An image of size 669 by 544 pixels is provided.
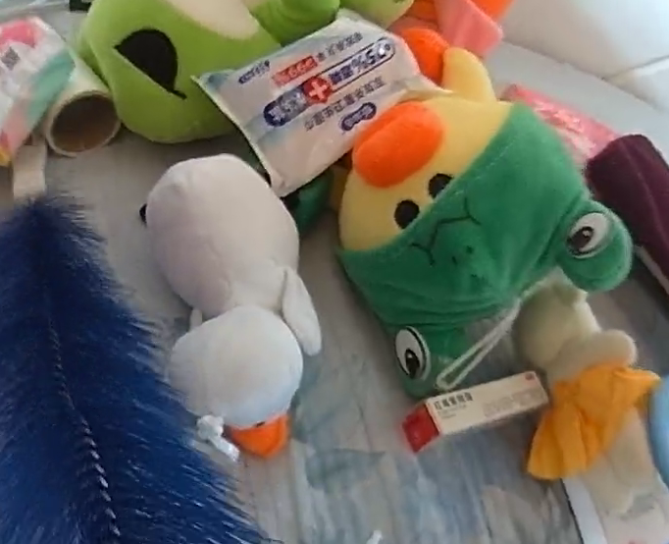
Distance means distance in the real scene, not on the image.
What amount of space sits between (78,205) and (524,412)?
25.1 centimetres

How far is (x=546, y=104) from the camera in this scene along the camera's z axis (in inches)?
16.68

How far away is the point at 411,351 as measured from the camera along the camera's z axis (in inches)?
10.92

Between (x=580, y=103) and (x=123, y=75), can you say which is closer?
(x=123, y=75)

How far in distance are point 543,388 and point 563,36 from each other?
22.43 inches

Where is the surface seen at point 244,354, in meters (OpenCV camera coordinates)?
(-0.033, 0.031, 0.222)

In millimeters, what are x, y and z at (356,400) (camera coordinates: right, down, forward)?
(11, 58, 278)

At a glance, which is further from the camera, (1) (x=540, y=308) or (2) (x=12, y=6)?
(2) (x=12, y=6)

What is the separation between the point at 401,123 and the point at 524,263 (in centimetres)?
7.8

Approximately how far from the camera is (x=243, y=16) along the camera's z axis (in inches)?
12.08

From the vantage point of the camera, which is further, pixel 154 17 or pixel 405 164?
pixel 154 17

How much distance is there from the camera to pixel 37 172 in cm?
31.1

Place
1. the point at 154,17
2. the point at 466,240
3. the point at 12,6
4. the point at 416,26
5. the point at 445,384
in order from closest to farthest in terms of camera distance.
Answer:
1. the point at 466,240
2. the point at 445,384
3. the point at 154,17
4. the point at 416,26
5. the point at 12,6

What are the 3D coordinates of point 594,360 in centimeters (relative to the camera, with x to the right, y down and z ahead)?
(12.9, 3.3, 27.7)

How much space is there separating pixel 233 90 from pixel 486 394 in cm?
18.3

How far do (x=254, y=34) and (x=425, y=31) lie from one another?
0.316 feet

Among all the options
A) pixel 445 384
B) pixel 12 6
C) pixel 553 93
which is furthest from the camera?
pixel 553 93

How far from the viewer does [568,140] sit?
0.399 meters

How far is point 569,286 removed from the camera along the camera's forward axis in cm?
30.0

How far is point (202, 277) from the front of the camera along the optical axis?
0.832 ft

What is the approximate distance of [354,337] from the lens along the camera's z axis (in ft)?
0.981

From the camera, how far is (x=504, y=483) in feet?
0.911

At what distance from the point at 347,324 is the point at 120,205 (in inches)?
5.31
